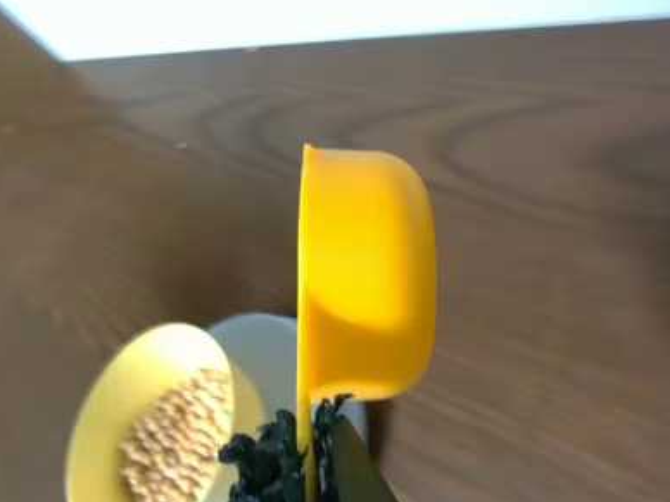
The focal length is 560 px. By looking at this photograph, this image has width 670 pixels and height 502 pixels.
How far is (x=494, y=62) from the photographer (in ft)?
1.34

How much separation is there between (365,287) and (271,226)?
333 mm

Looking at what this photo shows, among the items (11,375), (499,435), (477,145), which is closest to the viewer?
(499,435)

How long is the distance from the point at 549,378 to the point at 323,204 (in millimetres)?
209

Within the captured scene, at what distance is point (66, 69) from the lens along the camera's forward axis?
899 millimetres

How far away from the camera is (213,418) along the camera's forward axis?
12.26 inches

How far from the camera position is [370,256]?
11.4 cm

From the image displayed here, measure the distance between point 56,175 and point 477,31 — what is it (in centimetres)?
54.9

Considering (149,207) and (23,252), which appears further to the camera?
(23,252)

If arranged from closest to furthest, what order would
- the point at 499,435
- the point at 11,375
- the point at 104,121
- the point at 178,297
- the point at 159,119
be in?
the point at 499,435, the point at 178,297, the point at 11,375, the point at 159,119, the point at 104,121

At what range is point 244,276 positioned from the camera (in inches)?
16.85

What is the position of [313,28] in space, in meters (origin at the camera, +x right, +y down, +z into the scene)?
(-0.021, -0.209, 0.530)

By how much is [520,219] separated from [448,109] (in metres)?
0.11

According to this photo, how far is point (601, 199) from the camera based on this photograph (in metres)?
0.32

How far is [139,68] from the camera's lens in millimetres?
744

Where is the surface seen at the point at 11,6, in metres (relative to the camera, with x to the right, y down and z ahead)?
(-0.495, -0.376, 0.824)

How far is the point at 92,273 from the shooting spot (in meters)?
0.54

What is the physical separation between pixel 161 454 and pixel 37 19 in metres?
0.78

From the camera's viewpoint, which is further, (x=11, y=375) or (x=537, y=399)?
(x=11, y=375)

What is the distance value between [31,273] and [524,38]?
54.5 cm

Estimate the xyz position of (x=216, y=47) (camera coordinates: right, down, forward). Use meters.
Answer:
(-0.137, -0.236, 0.644)

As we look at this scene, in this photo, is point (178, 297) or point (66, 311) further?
point (66, 311)

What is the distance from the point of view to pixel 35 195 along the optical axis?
714mm
